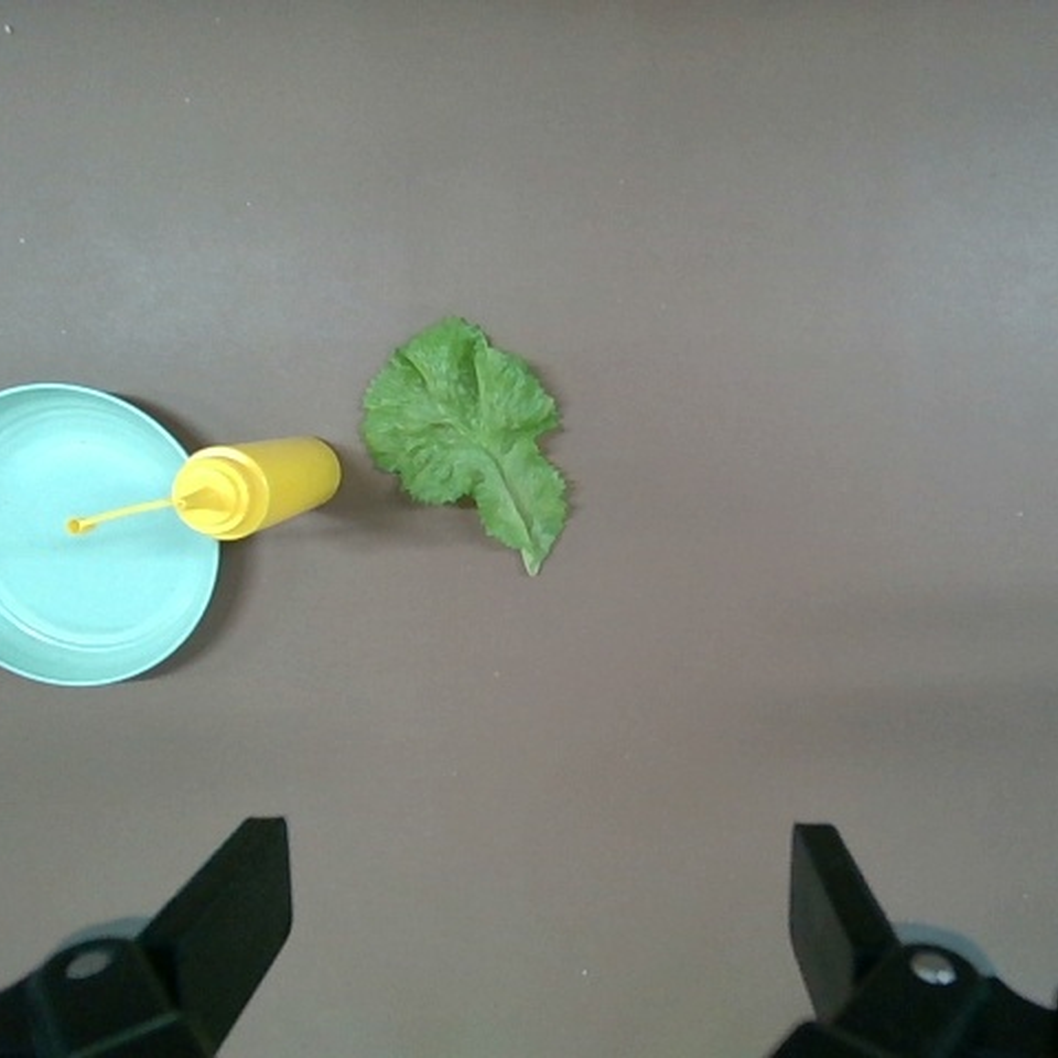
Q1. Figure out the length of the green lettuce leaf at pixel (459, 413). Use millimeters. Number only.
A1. 148

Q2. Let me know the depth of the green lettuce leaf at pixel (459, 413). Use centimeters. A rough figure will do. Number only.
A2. 55

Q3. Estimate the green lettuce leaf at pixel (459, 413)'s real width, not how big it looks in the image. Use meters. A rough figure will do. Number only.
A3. 0.10

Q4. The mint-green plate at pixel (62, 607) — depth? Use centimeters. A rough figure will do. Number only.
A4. 57

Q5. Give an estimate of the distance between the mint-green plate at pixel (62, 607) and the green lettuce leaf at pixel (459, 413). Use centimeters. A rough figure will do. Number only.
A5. 30

